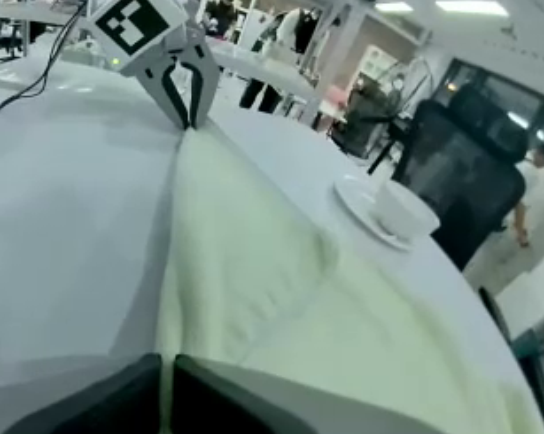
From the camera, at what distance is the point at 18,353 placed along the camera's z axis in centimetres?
8.6

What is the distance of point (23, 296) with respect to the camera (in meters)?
0.107

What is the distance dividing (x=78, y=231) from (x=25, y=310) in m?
0.074

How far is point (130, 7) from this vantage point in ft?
0.576

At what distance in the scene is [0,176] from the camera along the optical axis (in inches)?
5.88

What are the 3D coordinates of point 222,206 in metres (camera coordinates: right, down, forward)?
(-0.043, -0.010, 0.234)

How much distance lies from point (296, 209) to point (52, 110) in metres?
0.333

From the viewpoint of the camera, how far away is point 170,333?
138 mm

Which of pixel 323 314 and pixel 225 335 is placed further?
pixel 323 314

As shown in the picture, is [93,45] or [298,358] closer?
[298,358]

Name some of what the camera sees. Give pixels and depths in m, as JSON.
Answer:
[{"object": "towel", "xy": [305, 296], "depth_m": 0.200}]

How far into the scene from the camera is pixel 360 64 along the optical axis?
517.9 cm

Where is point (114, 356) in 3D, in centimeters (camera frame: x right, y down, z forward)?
(-8.2, 8.0, 11.9)

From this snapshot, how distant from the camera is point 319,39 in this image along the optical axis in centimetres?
140.3

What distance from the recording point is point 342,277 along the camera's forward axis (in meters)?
0.238

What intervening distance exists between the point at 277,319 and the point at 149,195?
0.156 meters

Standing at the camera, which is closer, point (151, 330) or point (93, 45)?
point (151, 330)

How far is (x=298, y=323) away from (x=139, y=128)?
30.0 cm
